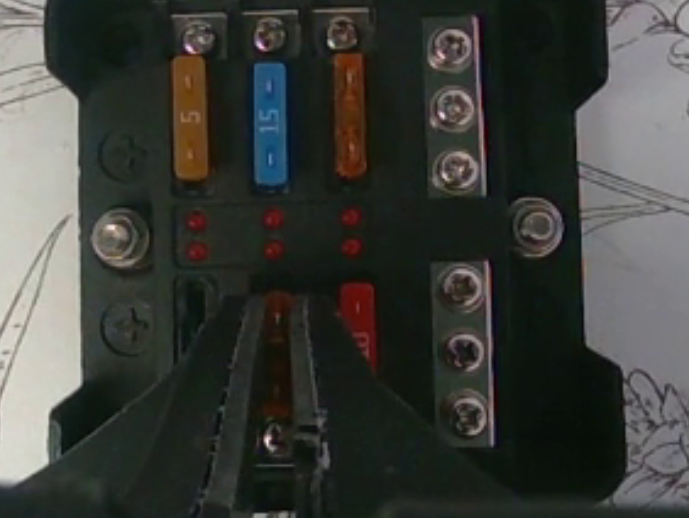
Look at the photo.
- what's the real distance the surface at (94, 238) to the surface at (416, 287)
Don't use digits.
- five centimetres
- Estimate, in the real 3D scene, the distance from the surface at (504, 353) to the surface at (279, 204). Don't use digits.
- four centimetres
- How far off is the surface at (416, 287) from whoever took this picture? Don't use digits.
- sixteen centimetres
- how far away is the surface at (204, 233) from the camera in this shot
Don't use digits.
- sixteen centimetres
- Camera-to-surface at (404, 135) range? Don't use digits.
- sixteen centimetres
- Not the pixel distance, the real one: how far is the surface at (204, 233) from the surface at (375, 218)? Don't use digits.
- three centimetres
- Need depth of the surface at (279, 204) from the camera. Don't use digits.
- sixteen centimetres
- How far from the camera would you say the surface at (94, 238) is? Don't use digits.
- sixteen centimetres
